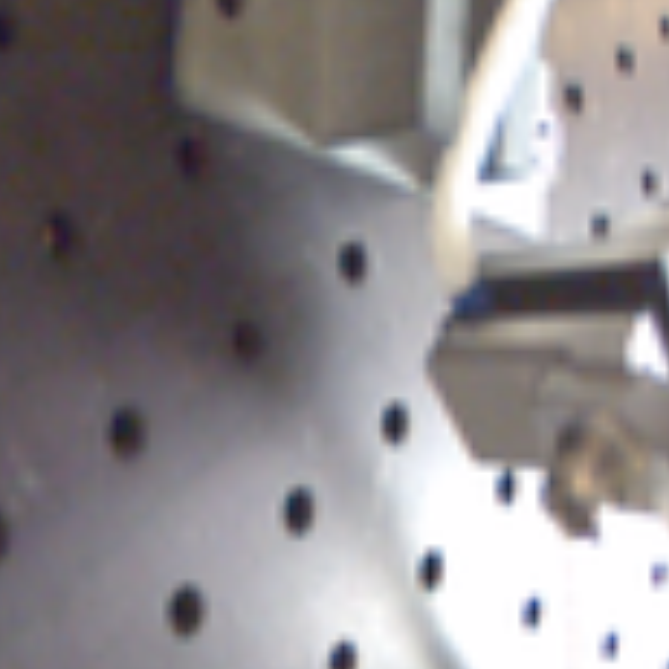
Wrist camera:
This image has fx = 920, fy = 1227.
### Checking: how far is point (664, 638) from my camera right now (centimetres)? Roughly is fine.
About 24 cm.

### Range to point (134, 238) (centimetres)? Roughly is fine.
About 14 cm.

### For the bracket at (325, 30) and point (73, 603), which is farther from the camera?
The bracket at (325, 30).

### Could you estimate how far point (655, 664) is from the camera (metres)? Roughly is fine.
About 0.23 m.

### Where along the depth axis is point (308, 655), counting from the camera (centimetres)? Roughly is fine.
About 16 cm.

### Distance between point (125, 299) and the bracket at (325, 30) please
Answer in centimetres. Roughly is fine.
About 5 cm.

